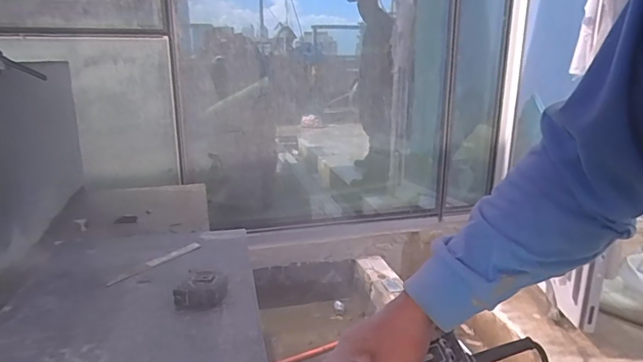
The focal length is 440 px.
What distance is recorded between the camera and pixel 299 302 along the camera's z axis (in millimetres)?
2225

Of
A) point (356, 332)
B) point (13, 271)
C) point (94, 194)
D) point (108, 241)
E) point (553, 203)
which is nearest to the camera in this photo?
point (553, 203)

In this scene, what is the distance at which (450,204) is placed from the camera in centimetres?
234.1

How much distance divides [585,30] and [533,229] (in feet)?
4.371

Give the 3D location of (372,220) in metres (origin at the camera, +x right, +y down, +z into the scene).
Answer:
(0.259, 0.203, 2.246)

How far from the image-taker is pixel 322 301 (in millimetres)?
2234

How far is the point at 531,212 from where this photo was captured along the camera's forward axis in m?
0.392

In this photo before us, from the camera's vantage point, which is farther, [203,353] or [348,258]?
[348,258]

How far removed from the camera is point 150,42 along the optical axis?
6.051 feet

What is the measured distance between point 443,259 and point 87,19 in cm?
188.9

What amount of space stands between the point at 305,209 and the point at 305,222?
3.14 inches

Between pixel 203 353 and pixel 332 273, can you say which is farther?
pixel 332 273

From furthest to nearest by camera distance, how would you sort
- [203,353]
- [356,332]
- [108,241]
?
[108,241] > [203,353] > [356,332]

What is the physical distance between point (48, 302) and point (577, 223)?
853 millimetres

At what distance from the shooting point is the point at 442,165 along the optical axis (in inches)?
92.97

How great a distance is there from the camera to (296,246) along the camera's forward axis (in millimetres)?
2179

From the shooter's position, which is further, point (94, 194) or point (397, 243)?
point (397, 243)

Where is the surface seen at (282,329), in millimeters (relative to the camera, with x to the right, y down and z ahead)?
(-180, 694, 2073)

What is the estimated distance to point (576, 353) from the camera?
64.42 inches

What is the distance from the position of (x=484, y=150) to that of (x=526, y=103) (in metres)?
0.345

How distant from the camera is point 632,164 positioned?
0.337 metres

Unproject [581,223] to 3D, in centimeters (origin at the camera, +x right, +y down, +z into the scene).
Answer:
(22.5, 3.7, 38.2)

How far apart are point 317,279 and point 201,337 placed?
5.099ft
